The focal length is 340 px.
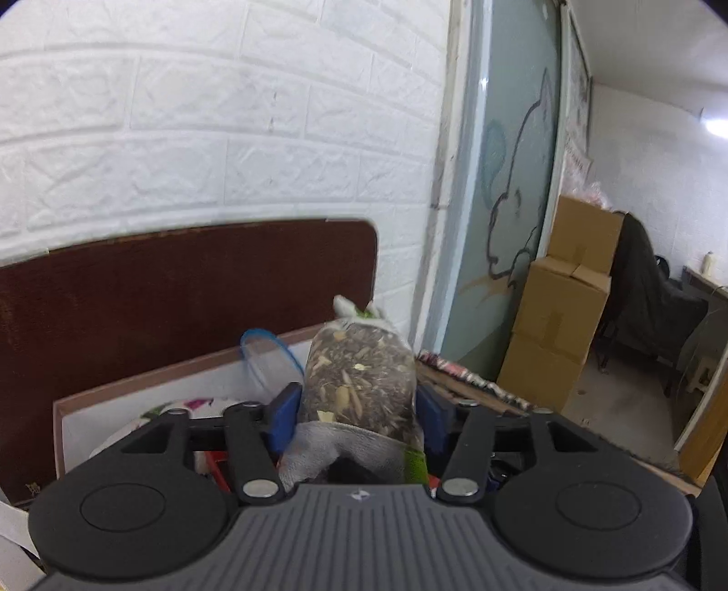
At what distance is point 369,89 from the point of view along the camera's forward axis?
0.379m

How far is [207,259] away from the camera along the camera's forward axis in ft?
0.876

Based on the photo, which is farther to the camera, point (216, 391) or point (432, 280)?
point (432, 280)

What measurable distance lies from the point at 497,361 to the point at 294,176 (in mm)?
1133

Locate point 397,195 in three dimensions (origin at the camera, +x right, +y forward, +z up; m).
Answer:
(0.060, 0.501, 0.175)

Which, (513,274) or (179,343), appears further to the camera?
(513,274)

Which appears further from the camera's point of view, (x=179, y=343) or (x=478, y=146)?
(x=478, y=146)

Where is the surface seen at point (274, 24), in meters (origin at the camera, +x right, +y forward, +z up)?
(-0.087, 0.249, 0.294)

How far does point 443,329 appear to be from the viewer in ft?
2.285

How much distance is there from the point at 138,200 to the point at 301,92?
0.681 ft

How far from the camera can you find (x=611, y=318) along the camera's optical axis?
1.490 meters

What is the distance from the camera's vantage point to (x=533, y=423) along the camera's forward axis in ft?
0.280

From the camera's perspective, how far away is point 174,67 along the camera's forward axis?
0.205 meters

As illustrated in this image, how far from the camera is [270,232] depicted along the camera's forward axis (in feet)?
1.008

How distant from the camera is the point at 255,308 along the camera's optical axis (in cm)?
32.0

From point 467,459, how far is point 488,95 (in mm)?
744

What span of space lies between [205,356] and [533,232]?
1220 millimetres

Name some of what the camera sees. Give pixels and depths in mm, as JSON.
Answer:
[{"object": "white brick-pattern wall", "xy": [204, 137], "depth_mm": 258}, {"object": "white inner wall", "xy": [150, 400], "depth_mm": 236}]
